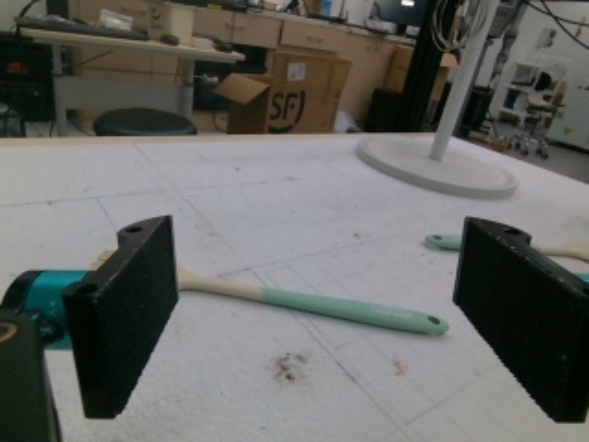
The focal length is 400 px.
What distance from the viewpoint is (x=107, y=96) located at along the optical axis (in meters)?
1.833

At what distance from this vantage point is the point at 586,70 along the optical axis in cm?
430.6

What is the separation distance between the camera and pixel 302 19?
2879mm

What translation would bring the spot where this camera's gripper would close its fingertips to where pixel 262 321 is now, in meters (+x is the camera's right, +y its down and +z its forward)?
(-0.022, 0.046, 0.097)

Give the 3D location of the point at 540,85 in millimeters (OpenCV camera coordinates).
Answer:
(2603, -1436, 4313)

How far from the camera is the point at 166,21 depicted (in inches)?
62.56

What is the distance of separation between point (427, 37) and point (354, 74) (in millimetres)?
1923

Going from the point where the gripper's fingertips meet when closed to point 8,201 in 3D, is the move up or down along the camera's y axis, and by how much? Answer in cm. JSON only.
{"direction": "up", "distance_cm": 2.1}

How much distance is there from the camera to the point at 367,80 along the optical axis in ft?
11.136

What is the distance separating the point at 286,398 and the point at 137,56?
2.189 metres

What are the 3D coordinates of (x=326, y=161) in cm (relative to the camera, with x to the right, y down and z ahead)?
(3.9, -7.3, 49.0)

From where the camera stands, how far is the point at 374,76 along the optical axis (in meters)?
3.420

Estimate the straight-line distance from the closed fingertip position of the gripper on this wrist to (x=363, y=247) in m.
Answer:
0.198

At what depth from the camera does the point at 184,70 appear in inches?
77.52

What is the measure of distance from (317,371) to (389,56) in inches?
144.12

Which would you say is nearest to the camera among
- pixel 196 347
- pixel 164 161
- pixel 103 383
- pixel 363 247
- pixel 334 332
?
pixel 103 383

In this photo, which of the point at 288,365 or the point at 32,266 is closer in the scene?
the point at 288,365

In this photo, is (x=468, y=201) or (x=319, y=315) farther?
(x=468, y=201)

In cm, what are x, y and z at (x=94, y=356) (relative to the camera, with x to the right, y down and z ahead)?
(-3.4, 2.3, 6.6)

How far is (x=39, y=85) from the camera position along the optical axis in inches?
90.36

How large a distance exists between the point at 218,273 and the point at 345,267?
0.286 ft

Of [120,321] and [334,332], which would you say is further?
[334,332]

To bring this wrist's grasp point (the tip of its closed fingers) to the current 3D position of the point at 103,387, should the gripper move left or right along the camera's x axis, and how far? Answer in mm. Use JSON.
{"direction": "left", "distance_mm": 38}

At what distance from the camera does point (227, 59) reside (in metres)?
1.621

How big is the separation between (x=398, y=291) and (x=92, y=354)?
0.719 feet

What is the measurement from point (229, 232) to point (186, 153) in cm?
17.3

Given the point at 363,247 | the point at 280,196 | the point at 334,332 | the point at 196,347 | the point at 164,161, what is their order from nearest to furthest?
the point at 196,347
the point at 334,332
the point at 363,247
the point at 280,196
the point at 164,161
